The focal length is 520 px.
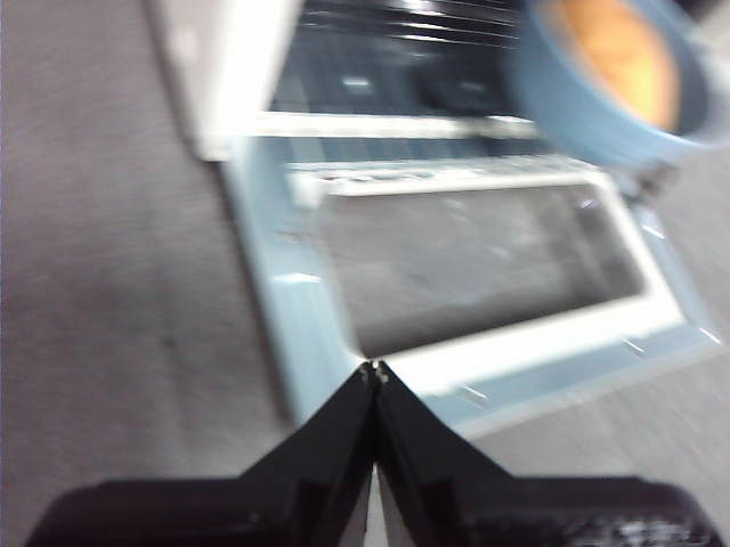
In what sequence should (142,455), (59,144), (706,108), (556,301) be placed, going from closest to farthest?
1. (142,455)
2. (59,144)
3. (706,108)
4. (556,301)

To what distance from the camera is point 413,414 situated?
0.326ft

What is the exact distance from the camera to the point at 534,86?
29.5cm

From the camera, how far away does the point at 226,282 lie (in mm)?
270

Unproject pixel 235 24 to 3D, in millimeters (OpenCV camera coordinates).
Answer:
(-52, -94, 197)

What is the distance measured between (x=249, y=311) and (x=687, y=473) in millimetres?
301

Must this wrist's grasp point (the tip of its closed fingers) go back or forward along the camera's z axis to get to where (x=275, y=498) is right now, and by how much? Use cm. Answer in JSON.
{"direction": "back", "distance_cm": 6.9}

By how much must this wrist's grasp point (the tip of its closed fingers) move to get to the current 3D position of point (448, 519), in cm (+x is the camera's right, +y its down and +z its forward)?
(0.7, -0.5, -7.1)

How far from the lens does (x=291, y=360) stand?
0.722ft

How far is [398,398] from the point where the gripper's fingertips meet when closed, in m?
0.018

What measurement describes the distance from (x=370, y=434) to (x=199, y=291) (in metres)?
0.179

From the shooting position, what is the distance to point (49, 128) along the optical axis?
26.8cm

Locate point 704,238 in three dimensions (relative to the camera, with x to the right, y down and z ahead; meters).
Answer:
(0.296, -0.032, 0.467)

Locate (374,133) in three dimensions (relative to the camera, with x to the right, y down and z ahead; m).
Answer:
(0.001, -0.078, 0.290)

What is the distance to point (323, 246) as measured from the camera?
0.304 m

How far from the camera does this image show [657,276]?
1.164 feet

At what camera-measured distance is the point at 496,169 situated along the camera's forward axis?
34.6 cm

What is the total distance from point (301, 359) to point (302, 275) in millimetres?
42

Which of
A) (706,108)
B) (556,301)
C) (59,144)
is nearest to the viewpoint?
(59,144)

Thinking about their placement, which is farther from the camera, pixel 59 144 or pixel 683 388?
pixel 683 388

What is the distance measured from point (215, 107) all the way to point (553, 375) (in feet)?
0.710

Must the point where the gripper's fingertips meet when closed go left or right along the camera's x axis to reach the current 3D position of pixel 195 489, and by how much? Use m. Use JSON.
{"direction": "left", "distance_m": 0.020}

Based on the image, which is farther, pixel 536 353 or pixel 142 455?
pixel 536 353

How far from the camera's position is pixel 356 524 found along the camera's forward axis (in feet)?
0.321

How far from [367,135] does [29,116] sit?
0.574 ft

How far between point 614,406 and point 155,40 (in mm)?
372

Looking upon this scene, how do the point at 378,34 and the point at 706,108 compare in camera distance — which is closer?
the point at 706,108
